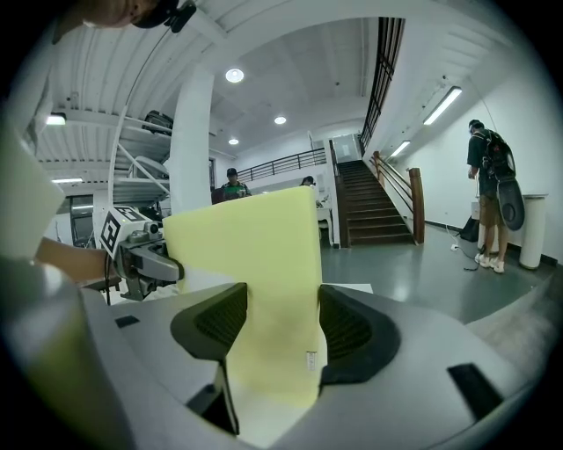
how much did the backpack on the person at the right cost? can't tell from a photo
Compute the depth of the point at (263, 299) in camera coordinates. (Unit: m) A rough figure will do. 0.1
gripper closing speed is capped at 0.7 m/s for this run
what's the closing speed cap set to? 0.7 m/s
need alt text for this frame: Wrist-camera view of a gripper at a pale yellow object in a large white room with a dark staircase.
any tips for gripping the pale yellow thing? grip gently, keep it upright
